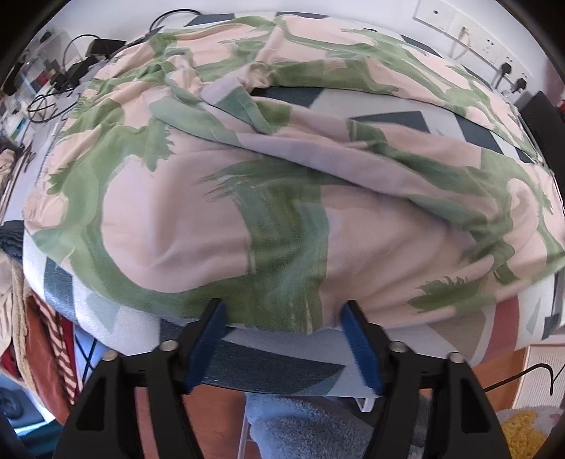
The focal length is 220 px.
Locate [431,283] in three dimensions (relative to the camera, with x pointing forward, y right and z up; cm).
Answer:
(11.0, 9.1, -2.5)

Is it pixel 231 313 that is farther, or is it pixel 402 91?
pixel 402 91

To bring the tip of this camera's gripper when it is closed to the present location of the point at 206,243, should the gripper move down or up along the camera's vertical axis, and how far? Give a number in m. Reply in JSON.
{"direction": "up", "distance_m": 0.034}

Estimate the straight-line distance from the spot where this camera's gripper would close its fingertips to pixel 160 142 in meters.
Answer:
0.147

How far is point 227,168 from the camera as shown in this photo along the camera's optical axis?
5.14 inches

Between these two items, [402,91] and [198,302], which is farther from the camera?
[402,91]

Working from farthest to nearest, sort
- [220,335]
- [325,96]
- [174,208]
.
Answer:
[325,96]
[174,208]
[220,335]

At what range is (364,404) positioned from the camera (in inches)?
4.10

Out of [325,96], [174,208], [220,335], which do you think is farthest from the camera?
[325,96]

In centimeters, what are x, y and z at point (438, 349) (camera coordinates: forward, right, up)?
(10.7, 10.6, -7.3)

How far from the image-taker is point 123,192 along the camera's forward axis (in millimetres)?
127

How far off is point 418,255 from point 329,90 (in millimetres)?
161

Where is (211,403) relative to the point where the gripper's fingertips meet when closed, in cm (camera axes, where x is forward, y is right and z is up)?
(46.2, -25.6, -54.3)

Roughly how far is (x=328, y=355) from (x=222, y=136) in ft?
0.499

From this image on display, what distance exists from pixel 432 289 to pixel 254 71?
22.5 centimetres

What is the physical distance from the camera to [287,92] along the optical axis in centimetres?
16.1

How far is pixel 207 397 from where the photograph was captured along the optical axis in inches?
23.54

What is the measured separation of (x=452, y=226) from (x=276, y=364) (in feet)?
0.481

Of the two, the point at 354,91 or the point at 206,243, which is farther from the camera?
the point at 354,91

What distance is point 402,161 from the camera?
5.08 inches

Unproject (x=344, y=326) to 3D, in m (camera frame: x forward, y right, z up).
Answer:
(0.099, 0.031, -0.042)

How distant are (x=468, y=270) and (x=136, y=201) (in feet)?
0.767

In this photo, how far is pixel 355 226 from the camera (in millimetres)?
117

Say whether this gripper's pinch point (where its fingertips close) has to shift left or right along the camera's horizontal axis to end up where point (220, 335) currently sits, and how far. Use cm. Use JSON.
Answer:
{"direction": "left", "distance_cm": 2.9}

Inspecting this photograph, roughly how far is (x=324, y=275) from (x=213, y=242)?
0.062m

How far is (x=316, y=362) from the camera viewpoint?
110mm

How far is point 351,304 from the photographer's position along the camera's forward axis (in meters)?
0.099
